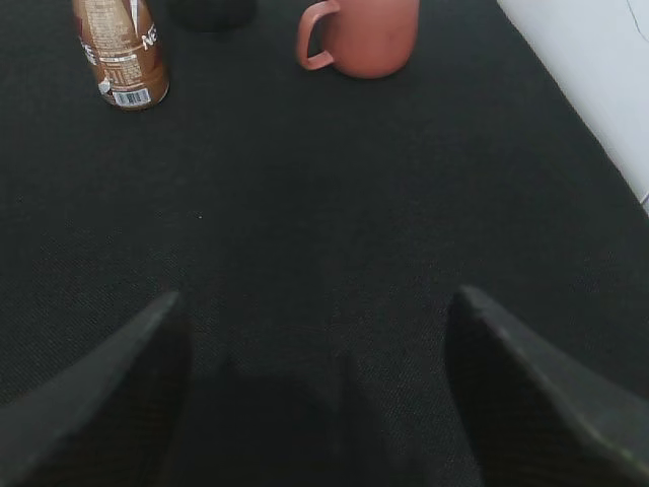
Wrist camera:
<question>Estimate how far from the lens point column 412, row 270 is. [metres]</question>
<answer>Roughly 0.336 metres.</answer>
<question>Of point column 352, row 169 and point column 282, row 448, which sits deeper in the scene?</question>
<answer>It would be point column 352, row 169.</answer>
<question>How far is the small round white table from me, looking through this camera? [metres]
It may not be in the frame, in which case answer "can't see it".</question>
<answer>can't see it</answer>
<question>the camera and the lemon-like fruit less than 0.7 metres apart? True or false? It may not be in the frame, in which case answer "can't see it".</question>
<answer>can't see it</answer>
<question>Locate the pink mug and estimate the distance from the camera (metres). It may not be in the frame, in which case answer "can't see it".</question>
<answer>column 365, row 35, 0.425 metres</answer>
